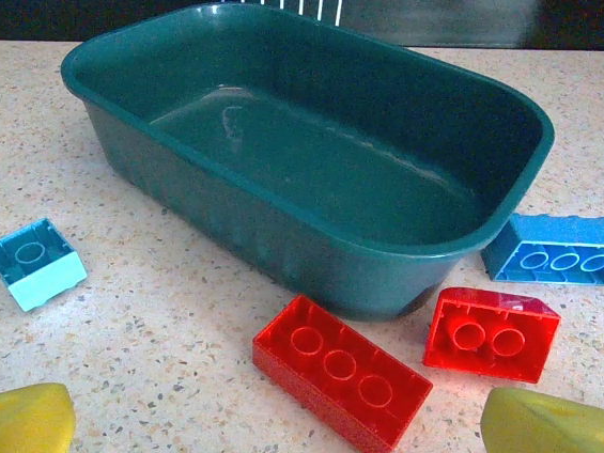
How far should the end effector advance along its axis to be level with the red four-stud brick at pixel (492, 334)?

Approx. 65 mm

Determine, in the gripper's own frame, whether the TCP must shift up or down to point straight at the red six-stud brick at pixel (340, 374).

Down

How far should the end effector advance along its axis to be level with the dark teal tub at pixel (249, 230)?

Approx. 106 mm

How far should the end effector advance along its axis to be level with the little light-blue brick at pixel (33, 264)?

Approx. 95 mm

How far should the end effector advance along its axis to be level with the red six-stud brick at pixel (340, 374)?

Approx. 53 mm

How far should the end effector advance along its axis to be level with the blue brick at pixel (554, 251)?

Approx. 118 mm

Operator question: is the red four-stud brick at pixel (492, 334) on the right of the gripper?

Yes

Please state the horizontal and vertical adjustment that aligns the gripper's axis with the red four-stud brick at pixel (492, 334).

Right: 85 mm and down: 29 mm

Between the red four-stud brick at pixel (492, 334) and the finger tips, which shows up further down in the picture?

The finger tips

